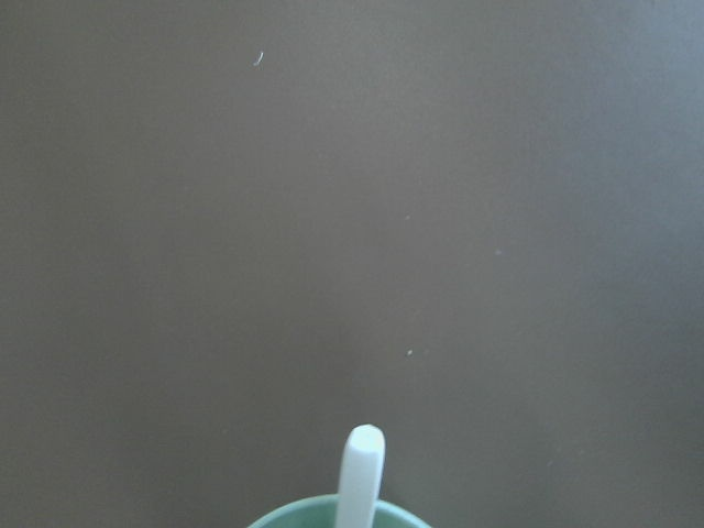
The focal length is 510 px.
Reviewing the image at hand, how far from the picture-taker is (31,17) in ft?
1.165

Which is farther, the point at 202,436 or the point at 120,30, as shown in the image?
the point at 120,30

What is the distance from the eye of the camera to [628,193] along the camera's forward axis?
11.57 inches

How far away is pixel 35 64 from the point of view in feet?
1.135

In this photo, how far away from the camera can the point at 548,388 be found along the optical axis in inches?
10.76

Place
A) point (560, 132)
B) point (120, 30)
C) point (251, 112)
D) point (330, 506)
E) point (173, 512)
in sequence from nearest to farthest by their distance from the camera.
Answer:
point (330, 506) → point (173, 512) → point (560, 132) → point (251, 112) → point (120, 30)

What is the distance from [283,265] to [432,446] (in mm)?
131

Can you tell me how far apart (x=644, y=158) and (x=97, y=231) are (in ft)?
1.092

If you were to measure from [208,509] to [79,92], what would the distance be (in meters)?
0.275

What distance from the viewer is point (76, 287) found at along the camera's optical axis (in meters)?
0.311

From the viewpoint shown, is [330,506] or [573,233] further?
[573,233]

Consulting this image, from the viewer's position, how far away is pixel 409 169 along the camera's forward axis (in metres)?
0.308

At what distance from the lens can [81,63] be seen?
343mm

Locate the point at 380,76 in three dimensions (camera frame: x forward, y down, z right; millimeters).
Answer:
(323, -118, 17)

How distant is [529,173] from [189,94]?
0.724 ft

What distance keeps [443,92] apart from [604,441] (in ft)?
0.719

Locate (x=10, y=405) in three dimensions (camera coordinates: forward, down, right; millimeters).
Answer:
(296, 84, -201)

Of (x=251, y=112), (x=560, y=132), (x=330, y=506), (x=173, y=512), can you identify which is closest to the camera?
(x=330, y=506)

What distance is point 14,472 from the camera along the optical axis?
28.9 centimetres

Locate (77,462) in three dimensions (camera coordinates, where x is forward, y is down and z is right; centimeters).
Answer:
(28.7, 11.3, -15.6)

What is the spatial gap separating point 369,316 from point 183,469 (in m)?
0.133

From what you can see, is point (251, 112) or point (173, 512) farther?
point (251, 112)

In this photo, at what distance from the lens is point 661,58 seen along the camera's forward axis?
0.310 meters
